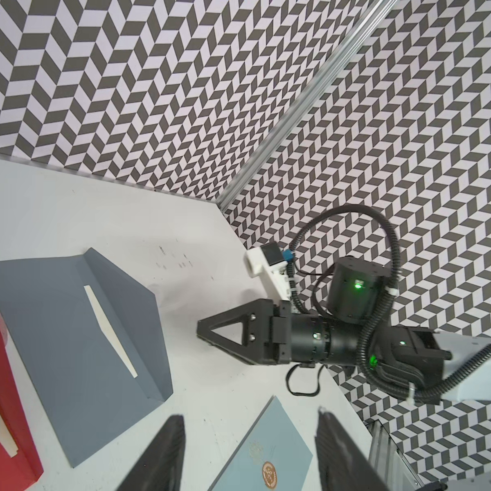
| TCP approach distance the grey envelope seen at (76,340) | 19 cm |
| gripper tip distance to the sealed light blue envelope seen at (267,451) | 38 cm |
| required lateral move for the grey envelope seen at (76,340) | left |
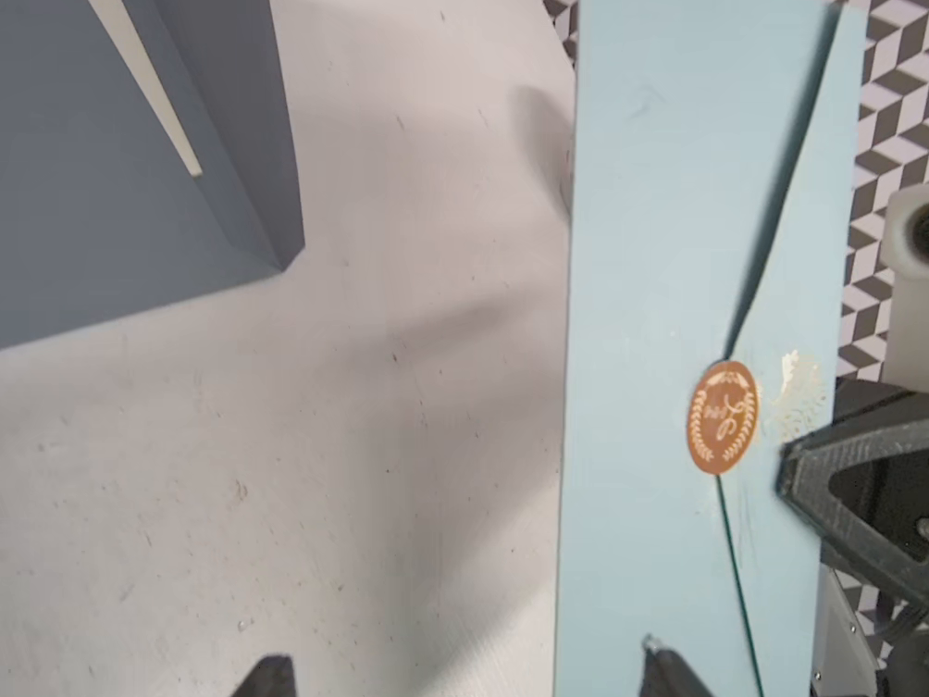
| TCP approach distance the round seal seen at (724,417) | 8 cm |
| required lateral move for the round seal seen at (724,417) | right |
